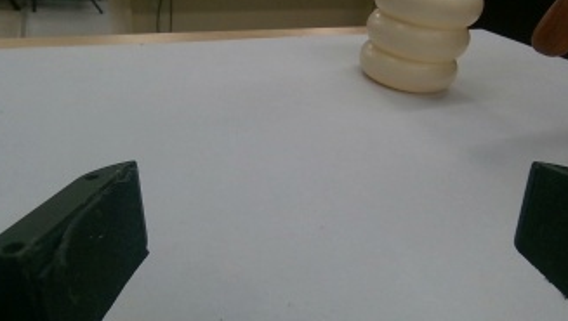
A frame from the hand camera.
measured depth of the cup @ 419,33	350 mm
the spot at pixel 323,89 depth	369 mm
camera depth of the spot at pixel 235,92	338 mm
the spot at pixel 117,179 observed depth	80 mm
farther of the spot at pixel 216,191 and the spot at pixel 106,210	the spot at pixel 216,191
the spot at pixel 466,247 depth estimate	207 mm
